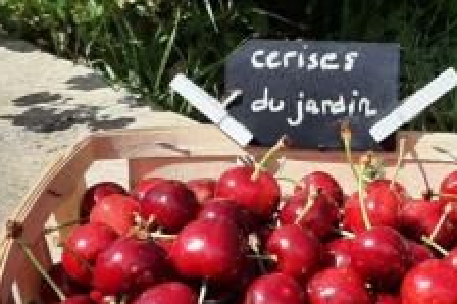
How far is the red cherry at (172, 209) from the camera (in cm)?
33.0
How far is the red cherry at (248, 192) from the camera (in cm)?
34.4
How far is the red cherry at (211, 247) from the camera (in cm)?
29.4
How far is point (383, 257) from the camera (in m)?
0.301
